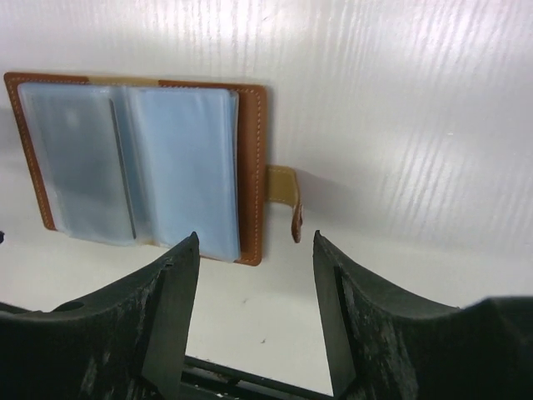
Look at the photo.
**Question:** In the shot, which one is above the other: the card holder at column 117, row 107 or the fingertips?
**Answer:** In the shot, the card holder at column 117, row 107 is above the fingertips.

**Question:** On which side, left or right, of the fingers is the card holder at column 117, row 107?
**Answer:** It's left for the card holder at column 117, row 107.

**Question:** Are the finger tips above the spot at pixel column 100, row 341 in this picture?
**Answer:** Yes.

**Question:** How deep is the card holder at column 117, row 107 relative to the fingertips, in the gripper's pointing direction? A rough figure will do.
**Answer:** Close to 3 inches.

